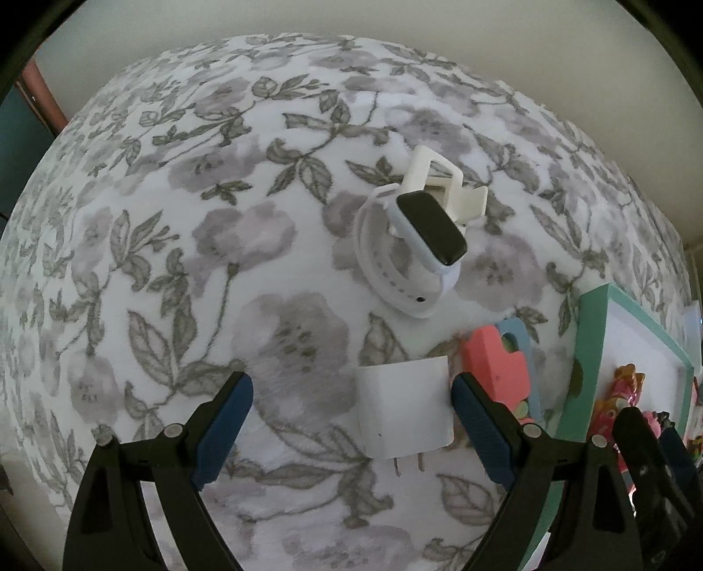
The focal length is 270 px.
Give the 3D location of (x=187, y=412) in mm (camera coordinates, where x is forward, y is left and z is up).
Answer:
(125, 93, -63)

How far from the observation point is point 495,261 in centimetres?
15.3

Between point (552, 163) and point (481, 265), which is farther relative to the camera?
point (552, 163)

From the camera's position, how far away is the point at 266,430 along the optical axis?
0.411 feet

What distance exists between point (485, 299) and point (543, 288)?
52 mm

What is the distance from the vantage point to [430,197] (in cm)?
11.7

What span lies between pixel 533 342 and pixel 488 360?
0.053 m

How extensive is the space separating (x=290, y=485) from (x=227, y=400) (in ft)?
0.234

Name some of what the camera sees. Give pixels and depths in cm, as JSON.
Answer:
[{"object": "cream plug block", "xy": [444, 185], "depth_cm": 13.9}, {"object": "pink-and-blue cutter", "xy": [501, 374], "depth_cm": 11.7}, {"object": "white smartwatch", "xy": [415, 246], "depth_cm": 10.4}, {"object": "white plug adapter", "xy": [405, 409], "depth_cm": 10.7}]

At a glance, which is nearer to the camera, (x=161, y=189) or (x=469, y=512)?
(x=469, y=512)

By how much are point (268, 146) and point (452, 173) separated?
131mm

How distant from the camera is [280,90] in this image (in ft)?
0.628

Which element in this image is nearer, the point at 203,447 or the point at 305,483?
the point at 203,447

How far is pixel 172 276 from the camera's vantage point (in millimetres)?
144

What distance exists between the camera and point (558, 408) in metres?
0.131

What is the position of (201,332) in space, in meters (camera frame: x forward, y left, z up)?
(0.136, 0.085, -0.017)

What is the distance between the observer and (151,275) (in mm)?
143

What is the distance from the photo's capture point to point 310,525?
0.111 m
